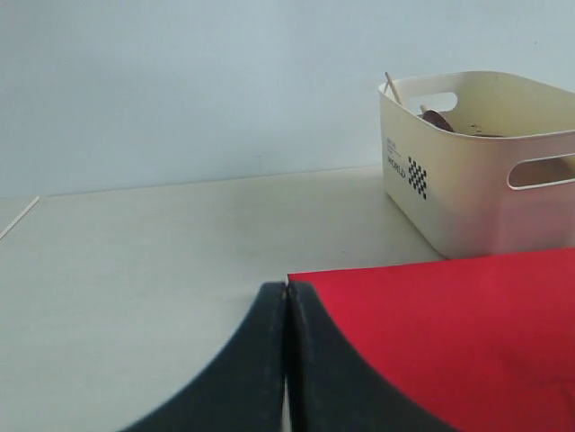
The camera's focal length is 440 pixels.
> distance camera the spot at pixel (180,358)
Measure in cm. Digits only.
37
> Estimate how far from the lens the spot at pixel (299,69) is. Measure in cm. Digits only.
61
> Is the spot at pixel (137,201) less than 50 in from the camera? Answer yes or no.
yes
